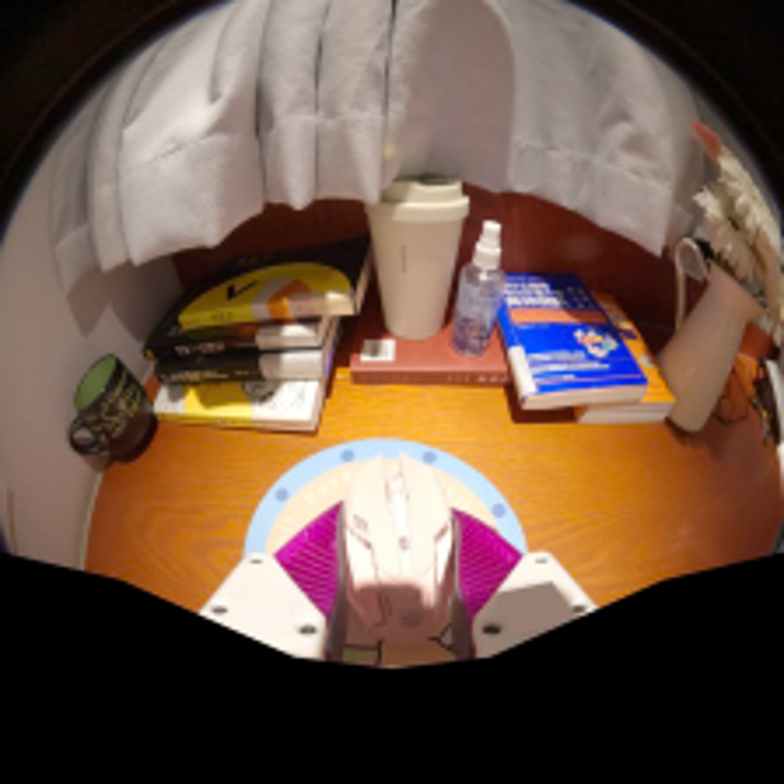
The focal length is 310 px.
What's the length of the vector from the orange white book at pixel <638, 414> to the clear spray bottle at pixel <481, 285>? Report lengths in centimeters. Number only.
22.9
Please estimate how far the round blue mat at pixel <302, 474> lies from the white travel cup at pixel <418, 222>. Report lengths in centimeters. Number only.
22.6
